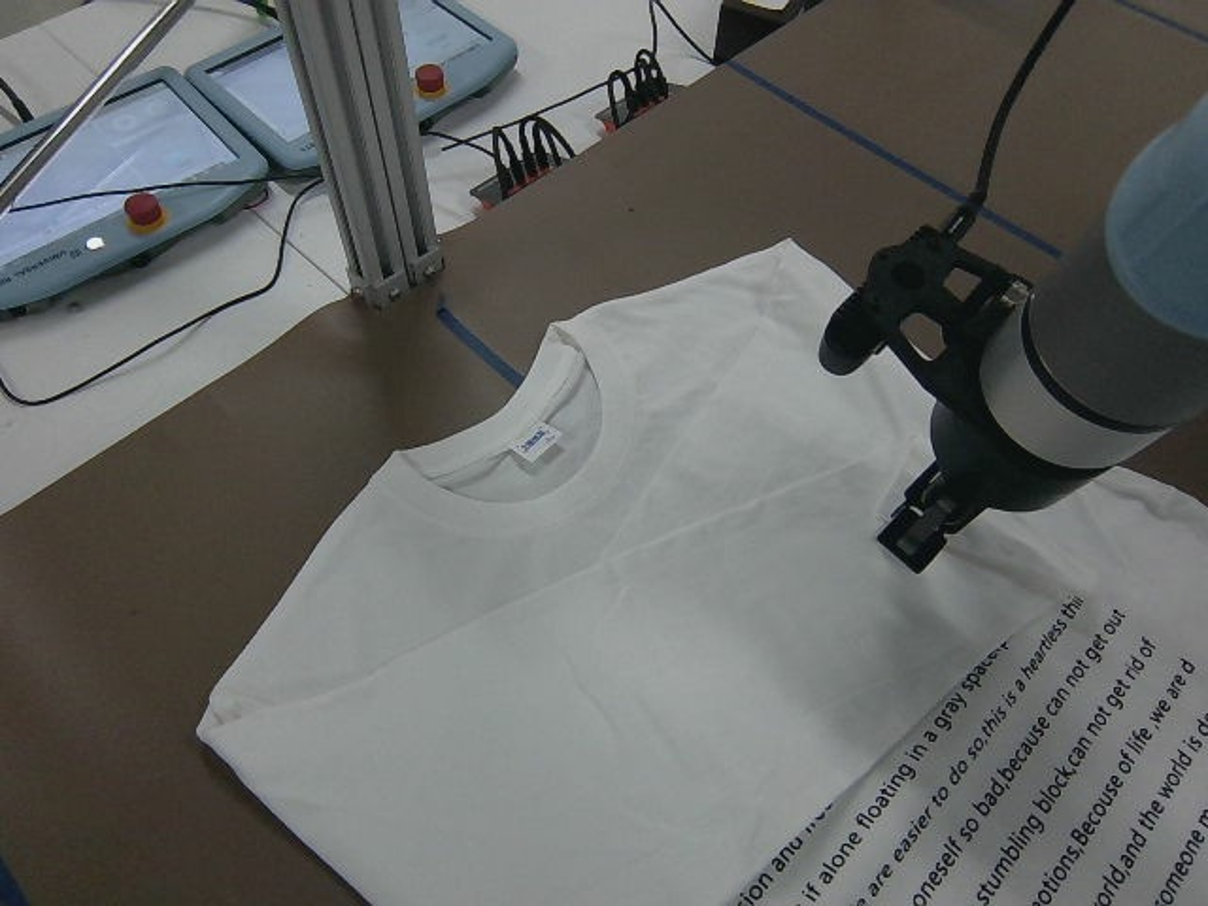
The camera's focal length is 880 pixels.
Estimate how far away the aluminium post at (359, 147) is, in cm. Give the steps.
True size ≈ 6.3 cm
Opposite edges: (320, 155), (419, 137)
Size in the image = √((419 − 320)² + (155 − 137)²) = 101 px
Distance from the camera = focal length × true size / size in the image = 880 × 6.3 / 101 = 54.9 cm
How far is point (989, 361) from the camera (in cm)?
36.7
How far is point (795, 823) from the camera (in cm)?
45.7
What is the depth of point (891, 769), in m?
0.474
